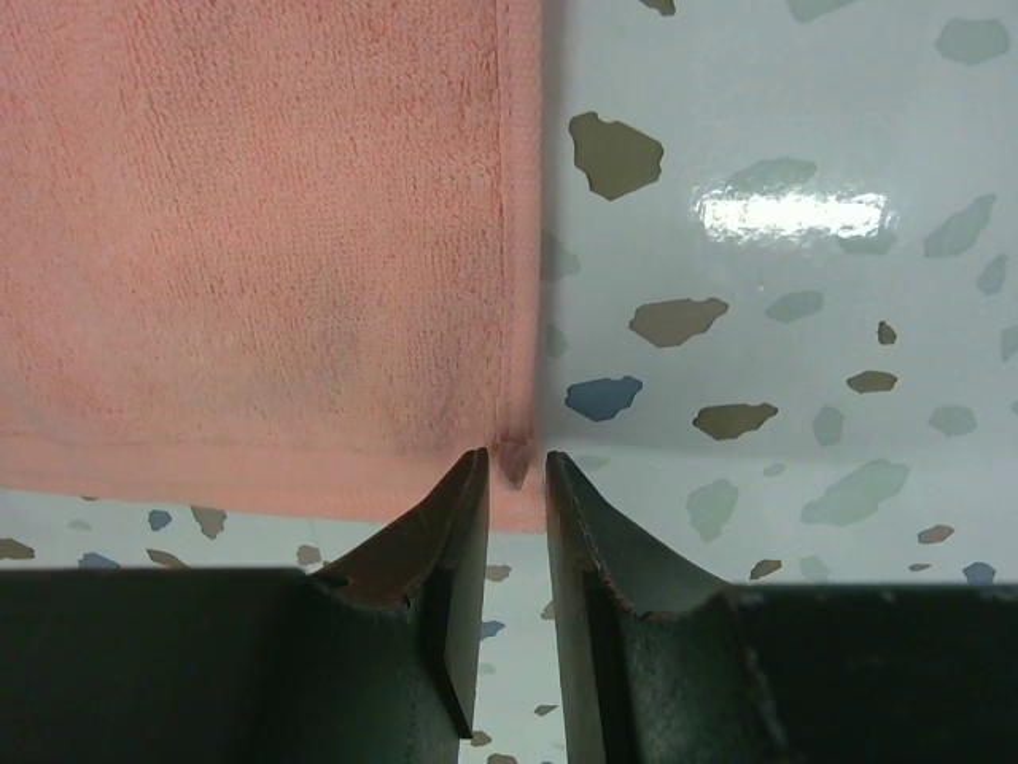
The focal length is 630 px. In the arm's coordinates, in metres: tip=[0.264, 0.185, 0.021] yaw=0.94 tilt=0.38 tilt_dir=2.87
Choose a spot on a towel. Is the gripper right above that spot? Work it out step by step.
Towel: pixel (271, 218)
Where the gripper would land: (523, 435)
Error right in the picture ≈ -0.057 m
Error up in the picture ≈ 0.055 m
Picture right, in the arm's axes = (cos(yaw), sin(yaw)) = (cos(0.94), sin(0.94)) = (0.590, 0.808)
Picture up, in the arm's axes = (-sin(yaw), cos(yaw)) = (-0.808, 0.590)
Move = error right · picture right + error up · picture up = -0.057 · (0.590, 0.808) + 0.055 · (-0.808, 0.590) = (-0.078, -0.014) m
Goal = tip + move = (0.264, 0.185) + (-0.078, -0.014) = (0.186, 0.171) m
Distance to move = √((-0.078)² + (-0.014)²) = 0.079 m
Lined up (within 0.02 m)? 0.079 ≥ 0.02, so no
